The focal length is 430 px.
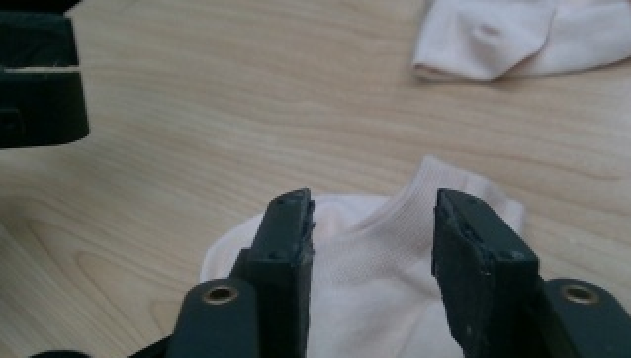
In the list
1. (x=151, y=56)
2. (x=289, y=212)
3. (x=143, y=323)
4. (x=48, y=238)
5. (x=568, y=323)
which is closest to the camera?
(x=568, y=323)

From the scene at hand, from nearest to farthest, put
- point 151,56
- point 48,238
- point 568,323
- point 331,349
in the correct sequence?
point 568,323 → point 331,349 → point 48,238 → point 151,56

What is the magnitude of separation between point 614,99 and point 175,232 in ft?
0.684

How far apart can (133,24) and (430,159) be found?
0.314 meters

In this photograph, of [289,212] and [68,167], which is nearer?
[289,212]

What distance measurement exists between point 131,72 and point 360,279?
248 mm

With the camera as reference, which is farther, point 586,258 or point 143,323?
point 143,323

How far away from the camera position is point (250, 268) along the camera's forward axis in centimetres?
7.2

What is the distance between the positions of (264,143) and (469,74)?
0.110 meters

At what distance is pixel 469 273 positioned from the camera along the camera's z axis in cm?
7.6

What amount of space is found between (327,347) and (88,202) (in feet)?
0.541

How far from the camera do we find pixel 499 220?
8.3cm

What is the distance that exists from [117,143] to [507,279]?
250mm

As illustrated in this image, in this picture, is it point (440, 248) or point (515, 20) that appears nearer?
point (440, 248)

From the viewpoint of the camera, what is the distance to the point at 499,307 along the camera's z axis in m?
0.070

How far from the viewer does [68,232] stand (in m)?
0.227

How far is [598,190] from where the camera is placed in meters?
0.158

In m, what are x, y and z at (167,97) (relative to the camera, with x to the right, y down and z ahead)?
(-0.094, -0.051, 0.283)

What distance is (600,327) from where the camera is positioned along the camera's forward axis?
5.8cm

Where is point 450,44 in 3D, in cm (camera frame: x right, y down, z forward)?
(6.9, -6.9, 22.0)

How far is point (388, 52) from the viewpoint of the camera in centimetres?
25.1

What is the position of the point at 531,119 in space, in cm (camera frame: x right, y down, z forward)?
(9.7, -2.7, 19.0)

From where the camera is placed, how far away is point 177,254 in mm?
197
